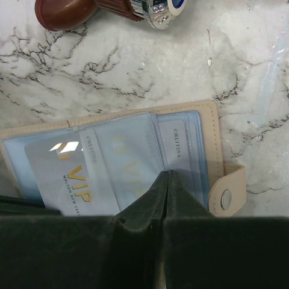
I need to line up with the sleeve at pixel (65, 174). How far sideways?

7.5cm to the left.

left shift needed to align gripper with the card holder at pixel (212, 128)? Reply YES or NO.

NO.

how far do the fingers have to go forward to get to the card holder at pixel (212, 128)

2.2cm.

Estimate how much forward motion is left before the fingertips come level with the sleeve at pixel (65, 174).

1.1cm.

